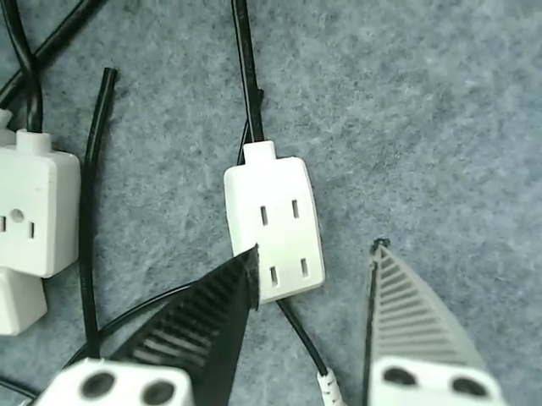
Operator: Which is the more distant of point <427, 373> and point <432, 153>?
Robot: point <432, 153>
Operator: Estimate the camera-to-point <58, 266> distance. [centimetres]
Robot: 16cm
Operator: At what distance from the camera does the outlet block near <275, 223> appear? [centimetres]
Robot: 14cm
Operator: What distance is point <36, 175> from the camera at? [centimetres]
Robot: 14cm
